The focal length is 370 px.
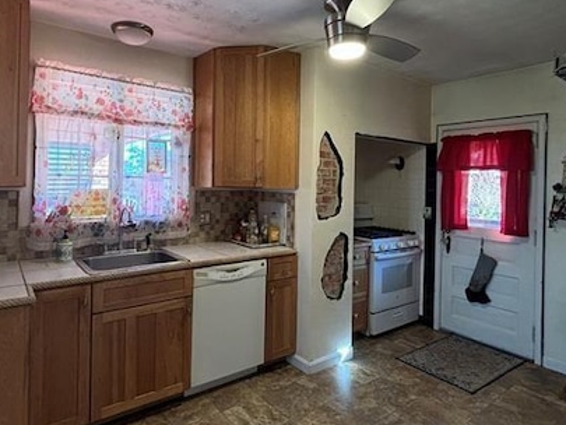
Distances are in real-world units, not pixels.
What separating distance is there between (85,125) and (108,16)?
2.39 feet

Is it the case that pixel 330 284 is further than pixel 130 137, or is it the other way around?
pixel 330 284

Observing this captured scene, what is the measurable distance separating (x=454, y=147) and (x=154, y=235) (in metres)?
2.84

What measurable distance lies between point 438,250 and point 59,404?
343 centimetres

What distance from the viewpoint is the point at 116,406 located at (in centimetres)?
218

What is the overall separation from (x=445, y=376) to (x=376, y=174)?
2194 mm

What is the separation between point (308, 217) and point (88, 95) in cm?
181

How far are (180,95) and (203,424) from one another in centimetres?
225

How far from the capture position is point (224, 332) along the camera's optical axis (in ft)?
8.54

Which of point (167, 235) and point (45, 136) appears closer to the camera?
point (45, 136)

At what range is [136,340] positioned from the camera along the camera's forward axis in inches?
87.5

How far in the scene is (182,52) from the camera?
2.75 m

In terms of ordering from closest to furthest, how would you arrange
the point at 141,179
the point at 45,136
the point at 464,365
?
the point at 45,136
the point at 141,179
the point at 464,365

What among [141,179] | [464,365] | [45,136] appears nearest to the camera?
[45,136]

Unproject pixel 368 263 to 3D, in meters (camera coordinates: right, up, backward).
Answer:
(0.76, -0.45, -3.59)

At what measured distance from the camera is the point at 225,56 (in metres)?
2.66

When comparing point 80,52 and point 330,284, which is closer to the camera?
point 80,52

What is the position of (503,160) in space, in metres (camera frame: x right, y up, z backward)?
(1.85, 0.47, -3.34)

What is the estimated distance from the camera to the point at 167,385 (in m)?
2.37

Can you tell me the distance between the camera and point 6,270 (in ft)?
6.59

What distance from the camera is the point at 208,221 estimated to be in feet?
10.3

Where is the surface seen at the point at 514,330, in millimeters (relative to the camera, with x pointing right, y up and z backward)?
(1951, -984, -3501)

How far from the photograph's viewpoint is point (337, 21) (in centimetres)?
187
